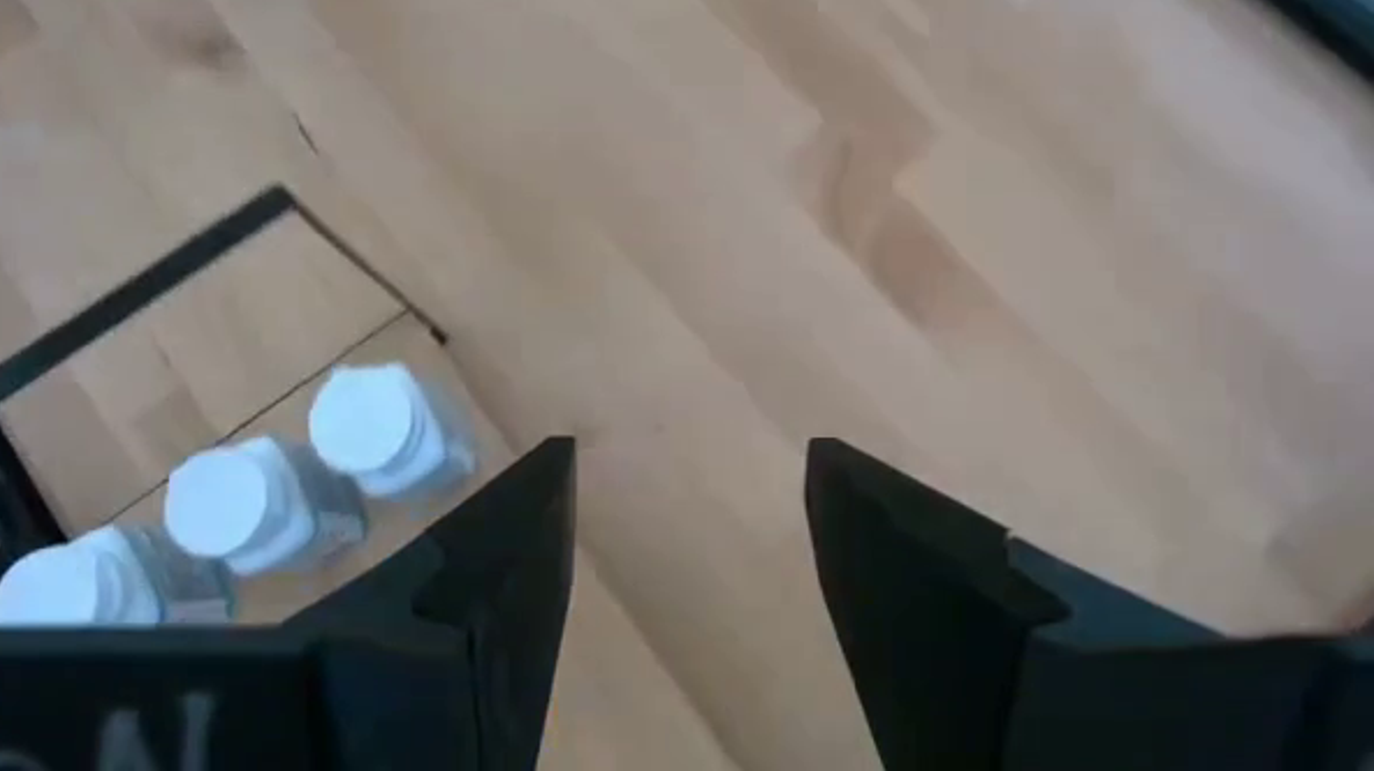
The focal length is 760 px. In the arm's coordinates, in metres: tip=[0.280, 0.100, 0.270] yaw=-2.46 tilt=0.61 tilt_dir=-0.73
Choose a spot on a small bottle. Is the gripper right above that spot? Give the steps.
Small bottle: at (114, 577)
Spot straight below the gripper: (714, 522)
Error right in the picture ≈ -0.222 m
Error up in the picture ≈ -0.022 m
Picture right, in the arm's axes = (cos(yaw), sin(yaw)) = (cos(-2.46), sin(-2.46)) = (-0.777, -0.630)
Picture up, in the arm's axes = (-sin(yaw), cos(yaw)) = (0.630, -0.777)
Move = error right × picture right + error up × picture up = -0.222 × (-0.777, -0.630) + (-0.022) × (0.630, -0.777) = (0.159, 0.157) m
Goal = tip + move = (0.280, 0.100) + (0.159, 0.157) = (0.439, 0.257) m
Length of the move = √(0.159² + 0.157²) = 0.223 m
Lined up (within 0.02 m)? 0.223 ≥ 0.02, so no
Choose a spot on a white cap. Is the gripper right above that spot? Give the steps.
White cap: at (367, 424)
Spot straight below the gripper: (714, 522)
Error right in the picture ≈ -0.126 m
Error up in the picture ≈ 0.033 m
Picture right, in the arm's axes = (cos(yaw), sin(yaw)) = (cos(-2.46), sin(-2.46)) = (-0.777, -0.630)
Picture up, in the arm's axes = (-sin(yaw), cos(yaw)) = (0.630, -0.777)
Move = error right × picture right + error up × picture up = -0.126 × (-0.777, -0.630) + 0.033 × (0.630, -0.777) = (0.119, 0.054) m
Goal = tip + move = (0.280, 0.100) + (0.119, 0.054) = (0.399, 0.154) m
Length of the move = √(0.119² + 0.054²) = 0.131 m
Lined up (within 0.02 m)? 0.131 ≥ 0.02, so no
